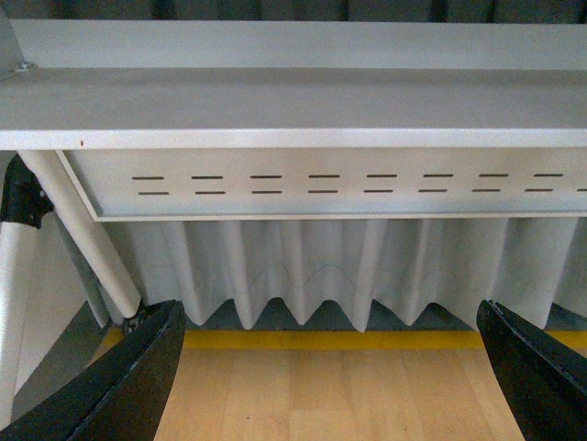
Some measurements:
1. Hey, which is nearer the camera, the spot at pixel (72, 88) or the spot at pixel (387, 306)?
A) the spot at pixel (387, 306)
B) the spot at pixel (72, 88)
B) the spot at pixel (72, 88)
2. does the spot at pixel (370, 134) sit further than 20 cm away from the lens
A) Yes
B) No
A) Yes
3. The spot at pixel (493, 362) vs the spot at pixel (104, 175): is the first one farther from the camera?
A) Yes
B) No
B) No
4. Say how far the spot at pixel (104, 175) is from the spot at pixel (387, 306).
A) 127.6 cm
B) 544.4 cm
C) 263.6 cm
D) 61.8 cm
D) 61.8 cm
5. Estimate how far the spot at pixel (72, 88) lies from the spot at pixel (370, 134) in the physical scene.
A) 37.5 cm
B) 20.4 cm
A) 37.5 cm
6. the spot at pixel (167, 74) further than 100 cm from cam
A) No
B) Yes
A) No
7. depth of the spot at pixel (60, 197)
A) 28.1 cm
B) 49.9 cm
B) 49.9 cm
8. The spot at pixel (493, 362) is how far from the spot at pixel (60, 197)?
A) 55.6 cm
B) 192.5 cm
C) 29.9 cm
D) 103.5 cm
A) 55.6 cm
